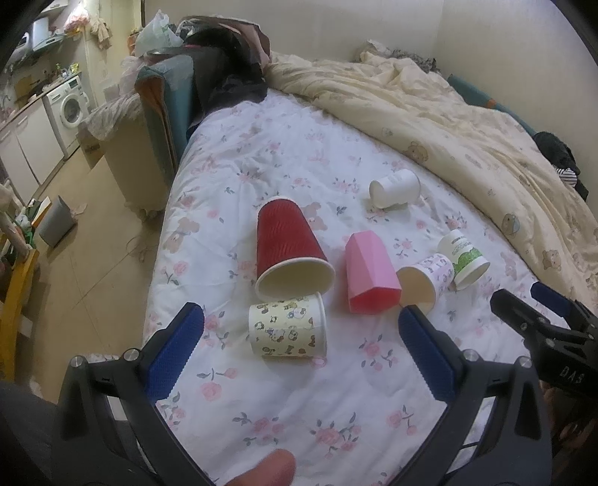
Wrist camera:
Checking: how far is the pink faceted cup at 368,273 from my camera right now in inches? 9.6 inches
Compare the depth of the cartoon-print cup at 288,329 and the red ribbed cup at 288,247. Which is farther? the red ribbed cup
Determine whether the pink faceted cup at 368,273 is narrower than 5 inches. yes
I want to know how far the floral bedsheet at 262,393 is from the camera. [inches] 7.6 inches
